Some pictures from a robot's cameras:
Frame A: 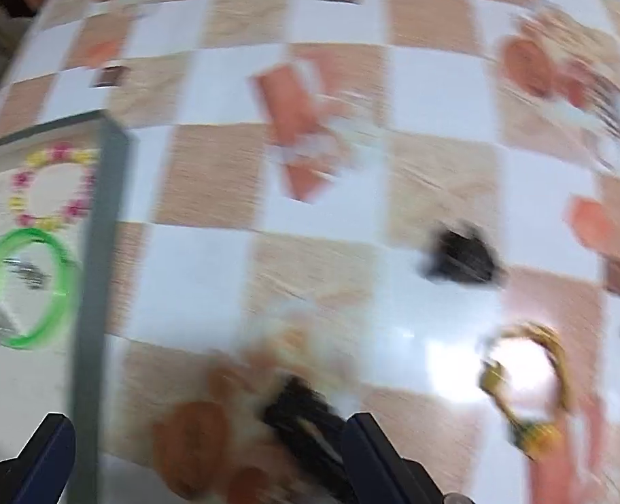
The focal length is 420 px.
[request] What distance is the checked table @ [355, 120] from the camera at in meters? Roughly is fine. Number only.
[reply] 0.23
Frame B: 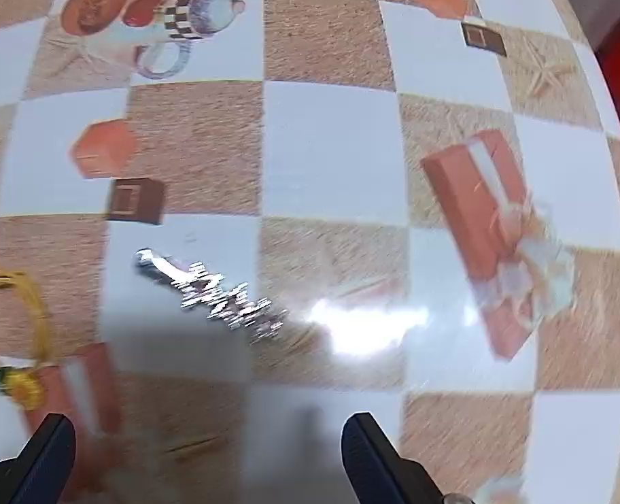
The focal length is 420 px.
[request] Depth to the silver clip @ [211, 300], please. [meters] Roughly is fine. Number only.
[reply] 0.16
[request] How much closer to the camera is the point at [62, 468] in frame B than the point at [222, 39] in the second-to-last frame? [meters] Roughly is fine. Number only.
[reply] 0.18
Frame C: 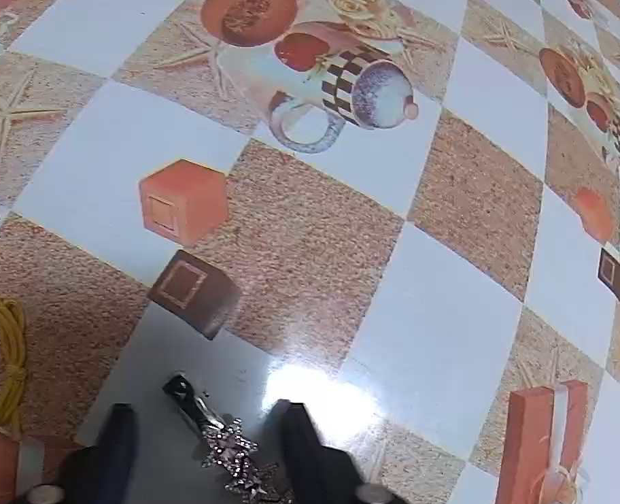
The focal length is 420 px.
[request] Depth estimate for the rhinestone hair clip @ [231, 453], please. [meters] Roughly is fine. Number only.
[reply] 0.12
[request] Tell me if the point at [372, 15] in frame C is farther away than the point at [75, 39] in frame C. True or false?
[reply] true
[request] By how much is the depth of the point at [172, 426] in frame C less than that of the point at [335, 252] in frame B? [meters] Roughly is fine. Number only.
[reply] 0.05
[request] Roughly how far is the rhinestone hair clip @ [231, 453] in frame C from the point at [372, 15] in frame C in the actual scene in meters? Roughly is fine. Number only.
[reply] 0.21
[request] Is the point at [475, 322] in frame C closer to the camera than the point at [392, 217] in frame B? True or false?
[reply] true
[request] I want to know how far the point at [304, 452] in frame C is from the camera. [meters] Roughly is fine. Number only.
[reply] 0.09
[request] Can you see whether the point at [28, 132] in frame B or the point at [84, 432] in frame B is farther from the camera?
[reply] point at [28, 132] in frame B
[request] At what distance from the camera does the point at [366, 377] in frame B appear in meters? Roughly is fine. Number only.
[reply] 0.16
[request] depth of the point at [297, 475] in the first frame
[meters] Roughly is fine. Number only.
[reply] 0.18
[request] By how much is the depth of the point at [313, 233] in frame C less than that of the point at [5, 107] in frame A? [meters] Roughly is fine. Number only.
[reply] 0.14
